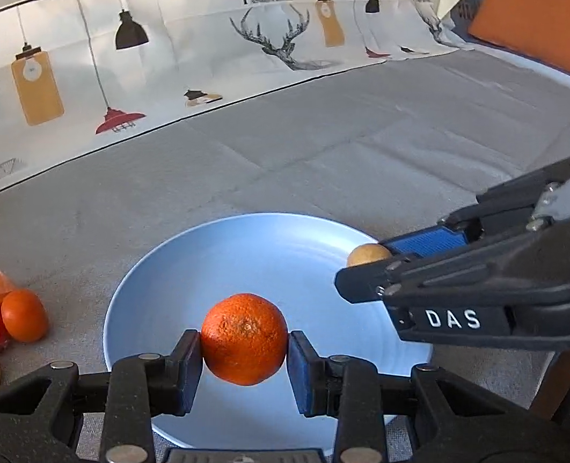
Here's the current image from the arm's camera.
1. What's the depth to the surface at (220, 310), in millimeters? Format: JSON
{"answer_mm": 147}
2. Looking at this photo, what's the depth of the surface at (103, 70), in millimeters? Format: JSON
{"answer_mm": 536}
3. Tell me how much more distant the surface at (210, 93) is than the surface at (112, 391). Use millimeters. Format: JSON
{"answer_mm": 533}
